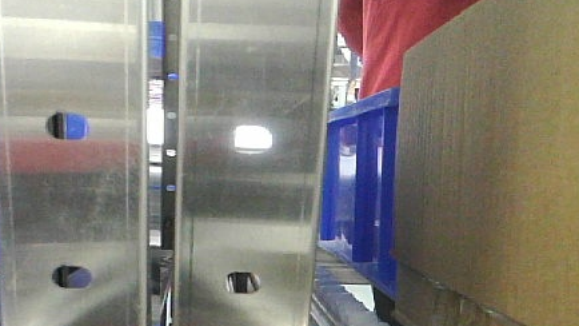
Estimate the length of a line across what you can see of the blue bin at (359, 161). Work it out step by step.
Real size ≈ 16.3 cm
Edges: (358, 268), (360, 100)
Size in the image = sqrt((360 - 358)^2 + (268 - 100)^2) = 168 px
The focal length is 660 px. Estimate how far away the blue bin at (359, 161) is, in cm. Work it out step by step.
Distance = focal length * real size / size in the image = 660 * 16.3 / 168 = 64.0 cm
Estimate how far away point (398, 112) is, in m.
0.519
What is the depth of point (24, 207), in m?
0.210
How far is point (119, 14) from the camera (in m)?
0.192
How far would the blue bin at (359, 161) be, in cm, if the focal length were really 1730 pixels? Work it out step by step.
Distance = focal length * real size / size in the image = 1730 * 16.3 / 168 = 167.9 cm
